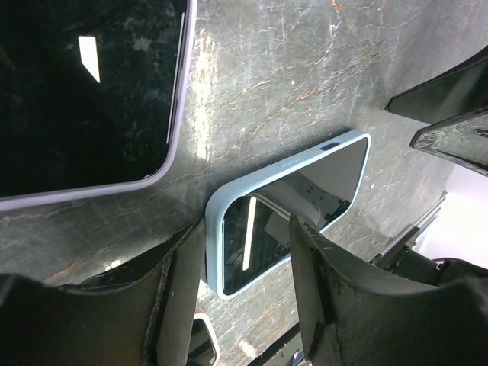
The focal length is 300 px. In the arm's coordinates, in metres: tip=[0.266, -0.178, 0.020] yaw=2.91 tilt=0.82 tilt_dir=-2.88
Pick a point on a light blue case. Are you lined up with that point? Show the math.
Light blue case: at (242, 186)
Where the gripper would land if lowered vertically: (238, 217)
Error right in the image ≈ 0.005 m
Error up in the image ≈ 0.015 m
Image right, in the arm's axes = (cos(yaw), sin(yaw)) = (cos(2.91), sin(2.91)) = (-0.973, 0.230)
Image up, in the arm's axes = (-sin(yaw), cos(yaw)) = (-0.230, -0.973)
Move = error right × image right + error up × image up = 0.005 × (-0.973, 0.230) + 0.015 × (-0.230, -0.973) = (-0.008, -0.013) m
Goal = tip + move = (0.266, -0.178) + (-0.008, -0.013) = (0.258, -0.191) m
Length of the move = √((-0.008)² + (-0.013)²) = 0.015 m
Lined up (within 0.02 m)? 0.015 < 0.02, so yes
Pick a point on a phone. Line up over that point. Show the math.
Phone: at (313, 184)
Where the gripper would land if lowered vertically: (238, 217)
Error right in the image ≈ 0.064 m
Error up in the image ≈ -0.007 m (as if seen from straight overhead; perspective puts the point's pixel above the landing spot)
Image right, in the arm's axes = (cos(yaw), sin(yaw)) = (cos(2.91), sin(2.91)) = (-0.973, 0.230)
Image up, in the arm's axes = (-sin(yaw), cos(yaw)) = (-0.230, -0.973)
Move = error right × image right + error up × image up = 0.064 × (-0.973, 0.230) + (-0.007) × (-0.230, -0.973) = (-0.061, 0.022) m
Goal = tip + move = (0.266, -0.178) + (-0.061, 0.022) = (0.205, -0.156) m
Length of the move = √((-0.061)² + 0.022²) = 0.065 m
Lined up before moving (within 0.02 m)? 0.065 ≥ 0.02, so no
